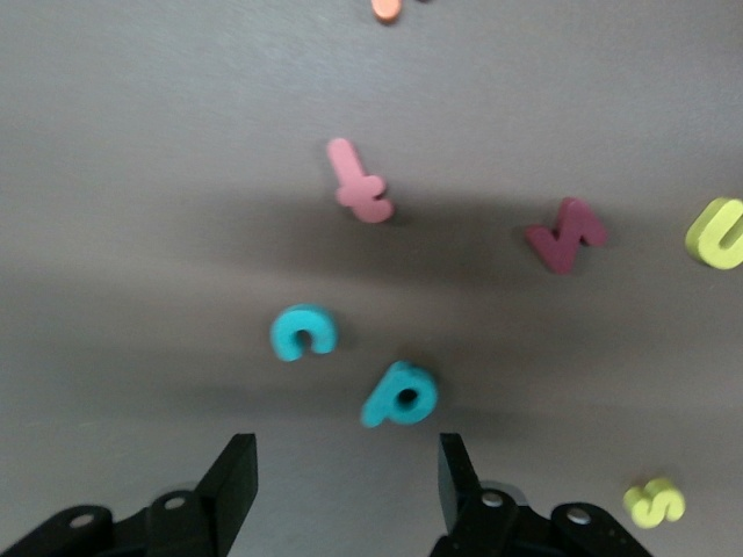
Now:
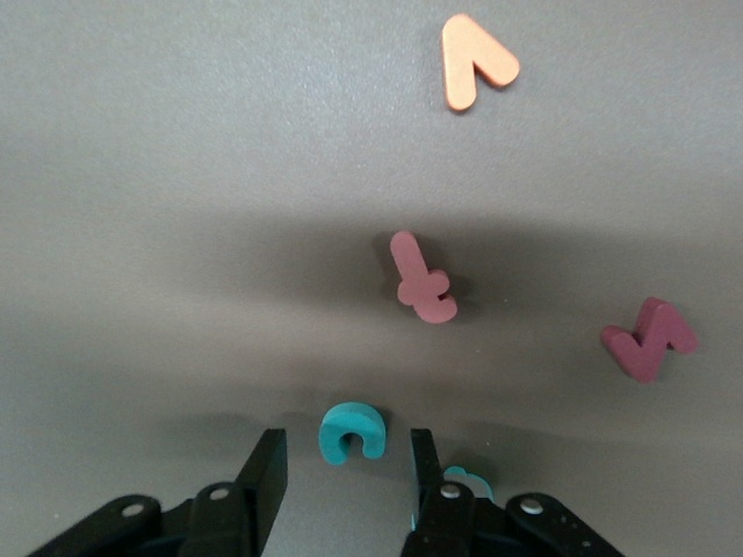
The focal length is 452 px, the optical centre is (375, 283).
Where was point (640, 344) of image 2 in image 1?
[556, 238]
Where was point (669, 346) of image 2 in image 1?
[582, 239]
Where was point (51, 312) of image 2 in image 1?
[15, 226]
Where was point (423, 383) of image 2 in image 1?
[366, 283]
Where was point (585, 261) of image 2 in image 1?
[507, 164]
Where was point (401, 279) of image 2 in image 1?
[339, 182]
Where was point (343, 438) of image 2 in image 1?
[295, 335]
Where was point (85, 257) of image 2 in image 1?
[44, 170]
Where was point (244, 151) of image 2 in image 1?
[190, 64]
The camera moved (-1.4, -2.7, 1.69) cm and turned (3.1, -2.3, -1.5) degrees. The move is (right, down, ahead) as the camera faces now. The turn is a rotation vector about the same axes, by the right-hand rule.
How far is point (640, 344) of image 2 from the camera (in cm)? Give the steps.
In image 1: (556, 238)
Lens distortion: small
Corrected for the turn = (556, 238) rotated by (-3.1, 2.3, 1.5) degrees = (578, 267)
Parallax in y = 267 − 344 = -77 px
Pixels from centre = 267 − 283 = -16 px
Depth = (focal length × move down − pixels from centre × move ahead) ÷ parallax = (452 × (-2.7) − (-16) × 1.69) ÷ (-77) = (-1220.4 − (-27.04)) ÷ (-77) = -1193.36 ÷ (-77) = 15.5 cm
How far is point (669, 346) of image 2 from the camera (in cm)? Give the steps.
In image 1: (582, 239)
Lens distortion: small
Corrected for the turn = (582, 239) rotated by (-3.1, 2.3, 1.5) degrees = (604, 269)
Parallax in y = 269 − 346 = -77 px
Pixels from centre = 269 − 283 = -14 px
Depth = (focal length × move down − pixels from centre × move ahead) ÷ parallax = (452 × (-2.7) − (-14) × 1.69) ÷ (-77) = (-1220.4 − (-23.66)) ÷ (-77) = -1196.74 ÷ (-77) = 15.5 cm
